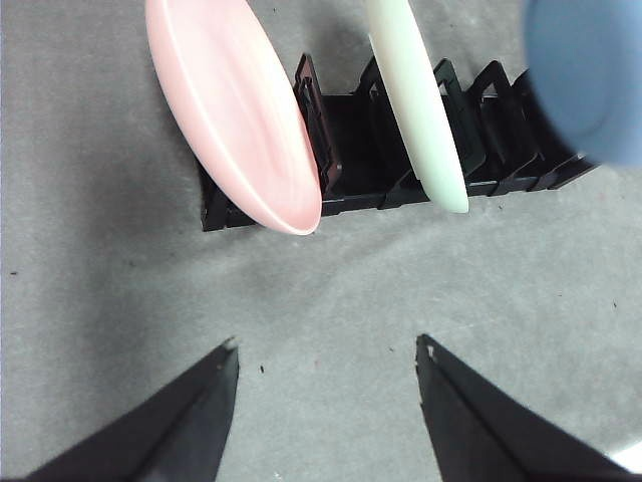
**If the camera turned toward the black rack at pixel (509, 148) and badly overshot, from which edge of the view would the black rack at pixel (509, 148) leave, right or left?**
left

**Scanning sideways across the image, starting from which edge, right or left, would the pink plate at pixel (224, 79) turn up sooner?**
left

